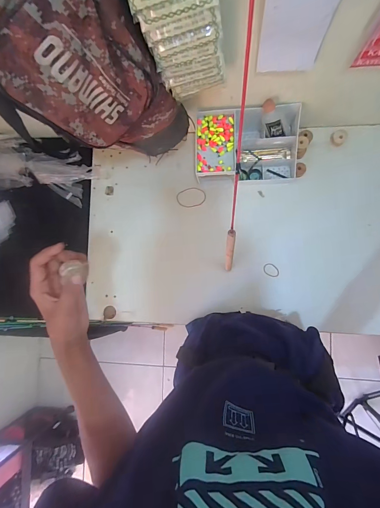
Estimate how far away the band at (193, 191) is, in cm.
71.4
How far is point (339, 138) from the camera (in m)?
0.66
